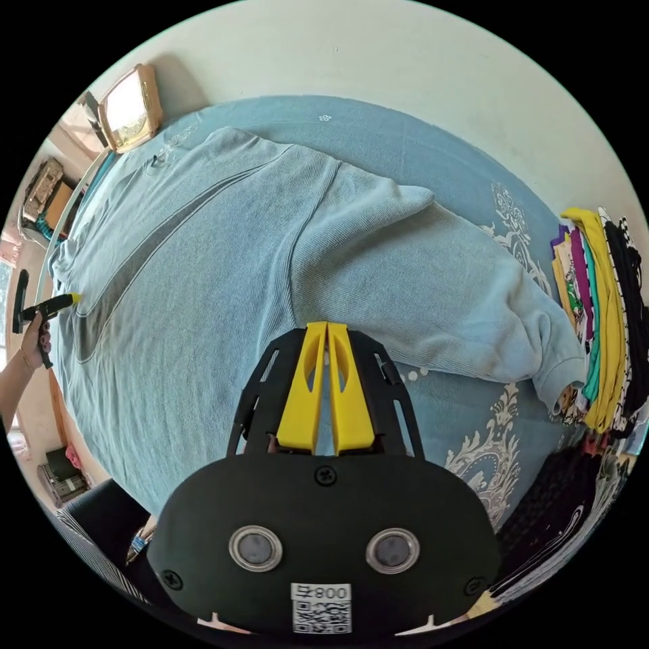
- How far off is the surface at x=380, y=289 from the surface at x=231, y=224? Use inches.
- about 8 inches
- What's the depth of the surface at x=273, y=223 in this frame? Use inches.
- about 8 inches
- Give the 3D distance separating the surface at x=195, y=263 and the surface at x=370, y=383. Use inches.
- about 9 inches
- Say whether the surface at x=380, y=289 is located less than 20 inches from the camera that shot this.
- yes
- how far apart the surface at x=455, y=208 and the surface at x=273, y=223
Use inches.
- about 10 inches
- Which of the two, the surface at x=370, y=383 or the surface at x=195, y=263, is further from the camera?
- the surface at x=195, y=263
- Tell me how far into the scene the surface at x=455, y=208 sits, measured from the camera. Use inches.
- about 8 inches
